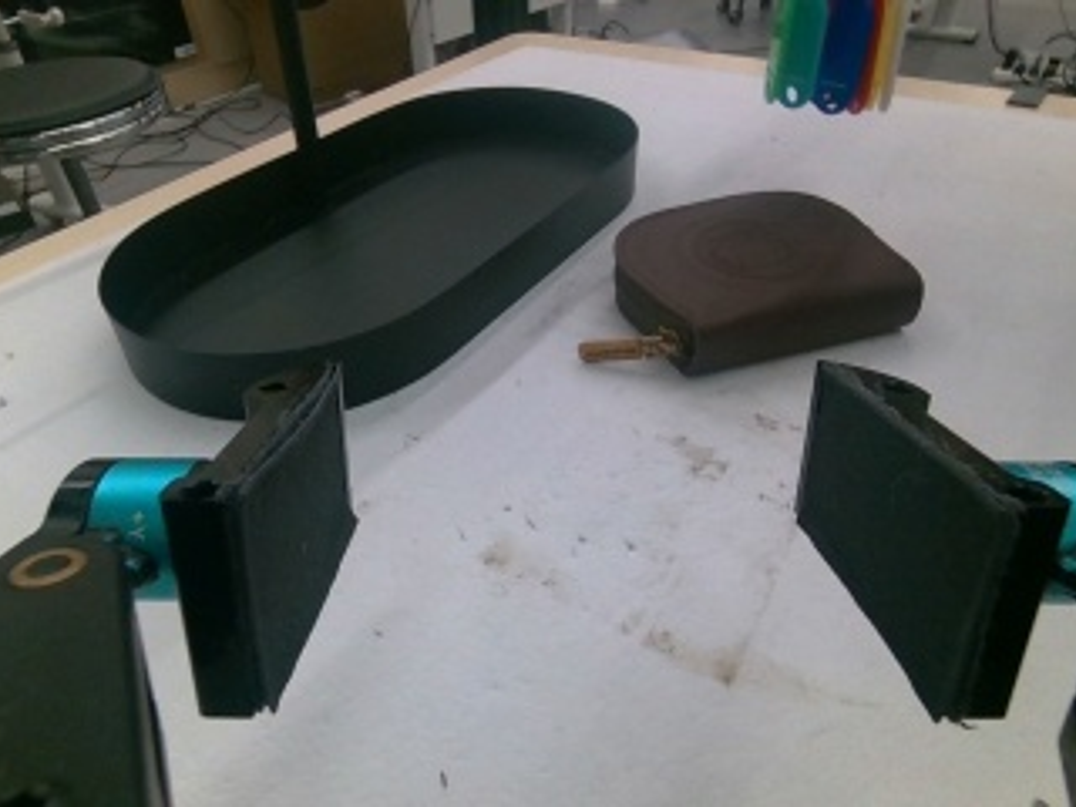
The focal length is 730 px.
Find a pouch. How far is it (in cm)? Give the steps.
Location: (764, 280)
Opposite edges: (621, 306), (889, 246)
Apparent size = sqrt((889 - 621)^2 + (306 - 246)^2) = 275 px
Real size ≈ 11.0 cm
Depth = focal length * real size / apparent size = 730 * 11.0 / 275 = 29.2 cm
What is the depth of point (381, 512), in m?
0.226
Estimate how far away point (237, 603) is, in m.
0.076
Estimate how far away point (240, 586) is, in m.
0.075
